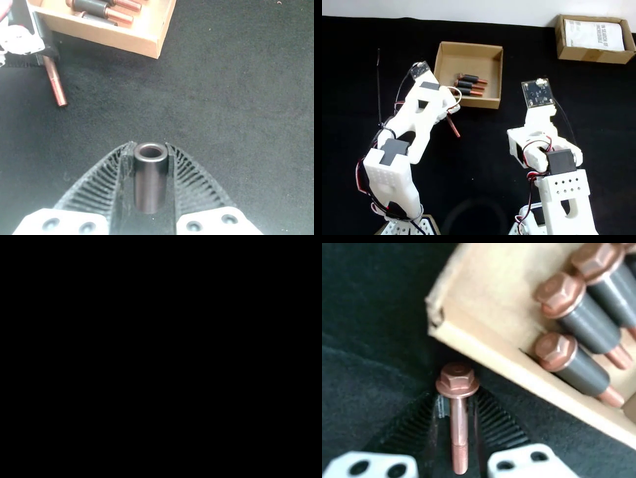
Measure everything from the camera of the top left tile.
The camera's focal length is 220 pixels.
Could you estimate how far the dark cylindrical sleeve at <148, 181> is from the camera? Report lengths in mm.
121 millimeters
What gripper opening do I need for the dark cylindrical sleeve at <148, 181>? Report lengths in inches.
0.7 inches
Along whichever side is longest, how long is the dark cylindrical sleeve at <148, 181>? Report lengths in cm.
4.2 centimeters
